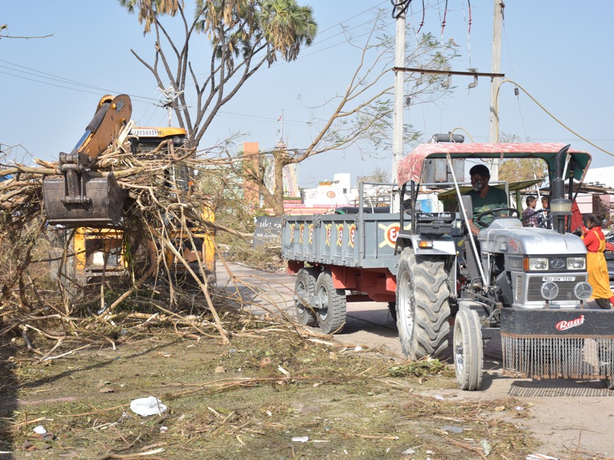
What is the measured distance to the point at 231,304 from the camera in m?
10.5

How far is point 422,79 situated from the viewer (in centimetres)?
1991

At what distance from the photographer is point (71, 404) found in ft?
20.5

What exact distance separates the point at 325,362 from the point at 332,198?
3364cm

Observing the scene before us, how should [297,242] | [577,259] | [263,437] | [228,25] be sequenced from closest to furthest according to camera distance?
[263,437], [577,259], [297,242], [228,25]

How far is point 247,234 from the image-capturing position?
9.09 metres

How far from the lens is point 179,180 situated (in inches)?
360

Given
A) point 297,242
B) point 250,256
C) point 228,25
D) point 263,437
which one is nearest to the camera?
point 263,437

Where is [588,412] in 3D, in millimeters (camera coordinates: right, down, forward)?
(2329, 1513, 5923)

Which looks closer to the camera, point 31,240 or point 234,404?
point 234,404

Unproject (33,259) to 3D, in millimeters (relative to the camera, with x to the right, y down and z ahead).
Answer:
(-3673, 398, 9577)

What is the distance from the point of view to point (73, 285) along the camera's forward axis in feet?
37.3

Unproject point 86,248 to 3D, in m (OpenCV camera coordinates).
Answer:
(-3.50, 0.30, 11.32)

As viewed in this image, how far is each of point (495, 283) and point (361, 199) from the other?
8.26 ft

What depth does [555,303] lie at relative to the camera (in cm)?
634

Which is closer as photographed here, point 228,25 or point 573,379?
point 573,379

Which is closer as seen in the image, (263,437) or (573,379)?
(263,437)

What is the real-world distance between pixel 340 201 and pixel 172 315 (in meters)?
35.5

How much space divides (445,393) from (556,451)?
1725 millimetres

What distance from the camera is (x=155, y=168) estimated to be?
853cm

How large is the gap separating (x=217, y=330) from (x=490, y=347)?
3.57m

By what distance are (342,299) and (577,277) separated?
4197 millimetres

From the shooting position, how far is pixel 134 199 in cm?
882
